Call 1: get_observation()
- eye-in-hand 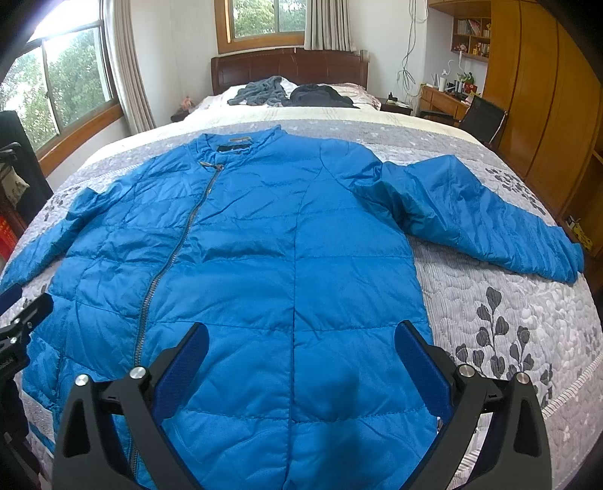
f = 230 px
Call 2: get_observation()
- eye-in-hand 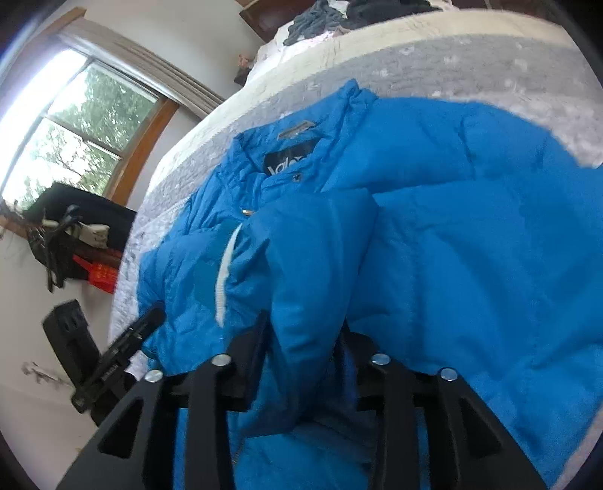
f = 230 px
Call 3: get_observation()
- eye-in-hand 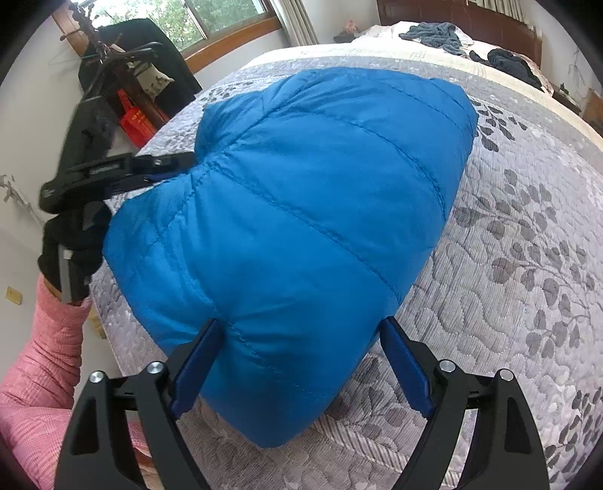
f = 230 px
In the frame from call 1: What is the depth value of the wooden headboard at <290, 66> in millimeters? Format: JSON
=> {"answer_mm": 1909}
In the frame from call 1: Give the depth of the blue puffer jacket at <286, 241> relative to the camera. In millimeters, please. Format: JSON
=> {"answer_mm": 222}
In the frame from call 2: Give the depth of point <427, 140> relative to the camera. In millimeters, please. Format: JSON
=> {"answer_mm": 118}
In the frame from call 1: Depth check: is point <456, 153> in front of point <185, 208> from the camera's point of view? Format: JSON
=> {"answer": false}
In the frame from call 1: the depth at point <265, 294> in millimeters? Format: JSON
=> {"answer_mm": 183}
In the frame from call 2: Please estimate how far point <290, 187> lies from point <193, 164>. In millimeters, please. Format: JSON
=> {"answer_mm": 323}
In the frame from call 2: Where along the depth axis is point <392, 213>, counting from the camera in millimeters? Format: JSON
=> {"answer_mm": 117}
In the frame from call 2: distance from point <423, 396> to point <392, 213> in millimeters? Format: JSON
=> {"answer_mm": 91}
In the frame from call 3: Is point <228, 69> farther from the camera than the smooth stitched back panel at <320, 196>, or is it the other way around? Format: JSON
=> {"answer": "point <228, 69>"}
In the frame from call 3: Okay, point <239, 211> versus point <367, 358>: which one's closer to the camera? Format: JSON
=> {"answer": "point <239, 211>"}
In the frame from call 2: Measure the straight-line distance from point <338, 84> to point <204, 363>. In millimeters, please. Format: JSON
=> {"answer_mm": 295}
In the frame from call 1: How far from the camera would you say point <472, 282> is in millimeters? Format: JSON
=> {"answer_mm": 209}
